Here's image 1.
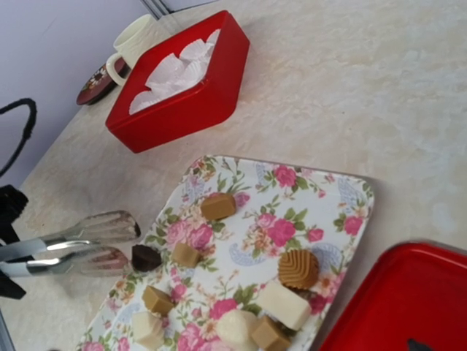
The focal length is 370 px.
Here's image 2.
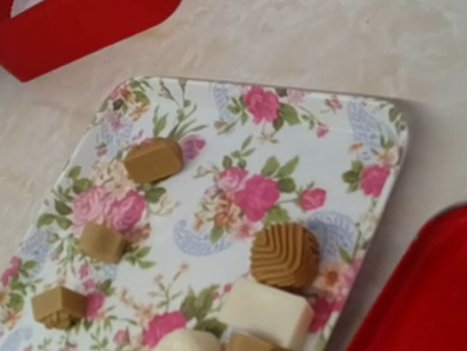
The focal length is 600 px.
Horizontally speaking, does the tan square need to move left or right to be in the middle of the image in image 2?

right

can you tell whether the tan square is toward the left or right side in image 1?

left

